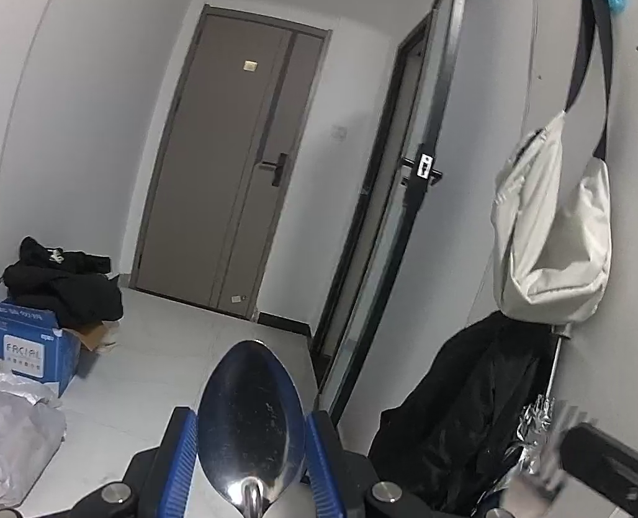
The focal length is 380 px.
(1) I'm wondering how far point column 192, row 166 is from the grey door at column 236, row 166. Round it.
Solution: Roughly 0.3 metres
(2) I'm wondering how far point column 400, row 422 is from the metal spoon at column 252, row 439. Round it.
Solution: Roughly 0.6 metres
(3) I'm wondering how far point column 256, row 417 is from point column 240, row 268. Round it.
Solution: Roughly 2.4 metres
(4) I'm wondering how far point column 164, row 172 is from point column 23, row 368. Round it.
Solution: Roughly 1.6 metres
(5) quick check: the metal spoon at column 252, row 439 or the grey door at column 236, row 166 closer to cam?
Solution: The metal spoon
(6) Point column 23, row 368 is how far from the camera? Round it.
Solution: Roughly 0.9 metres
